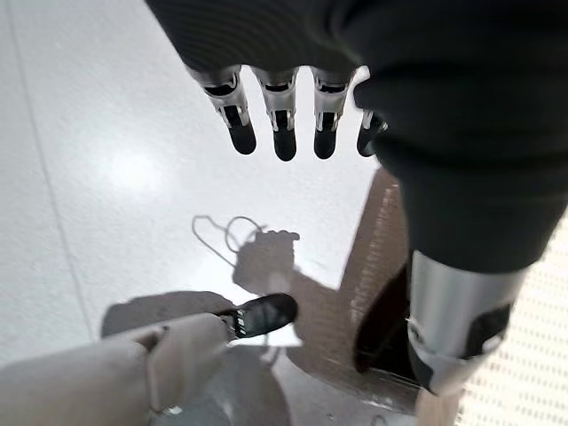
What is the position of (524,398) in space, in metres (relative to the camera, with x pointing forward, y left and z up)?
(0.277, -0.235, -0.171)

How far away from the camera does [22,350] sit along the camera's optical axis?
46.1 cm

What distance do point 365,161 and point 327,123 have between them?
1.487 feet

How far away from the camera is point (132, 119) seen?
22.15 inches

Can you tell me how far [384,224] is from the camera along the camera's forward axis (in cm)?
57.8

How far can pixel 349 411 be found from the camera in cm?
51.0

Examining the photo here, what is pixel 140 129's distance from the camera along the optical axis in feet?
1.843

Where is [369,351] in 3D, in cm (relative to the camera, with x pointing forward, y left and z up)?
(52.5, -15.0, -23.2)

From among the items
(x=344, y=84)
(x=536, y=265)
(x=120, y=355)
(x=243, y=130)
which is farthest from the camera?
(x=536, y=265)

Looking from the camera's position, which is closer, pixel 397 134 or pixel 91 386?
pixel 397 134

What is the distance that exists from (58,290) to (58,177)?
0.213m

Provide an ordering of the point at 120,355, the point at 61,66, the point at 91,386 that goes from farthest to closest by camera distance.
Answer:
1. the point at 61,66
2. the point at 120,355
3. the point at 91,386

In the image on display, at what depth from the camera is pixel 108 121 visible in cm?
55.8

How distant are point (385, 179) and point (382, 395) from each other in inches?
16.65

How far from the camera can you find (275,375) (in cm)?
51.5

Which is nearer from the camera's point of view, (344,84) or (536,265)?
(344,84)

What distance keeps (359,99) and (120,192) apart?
0.588 meters

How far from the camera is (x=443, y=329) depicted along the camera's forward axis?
0.275 ft

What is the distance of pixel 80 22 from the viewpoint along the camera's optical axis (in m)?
0.582

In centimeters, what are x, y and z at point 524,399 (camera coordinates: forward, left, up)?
(27.6, -23.5, -17.1)

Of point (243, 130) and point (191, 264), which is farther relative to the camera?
point (191, 264)

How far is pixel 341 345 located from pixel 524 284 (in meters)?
0.325

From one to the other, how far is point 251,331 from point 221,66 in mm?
474
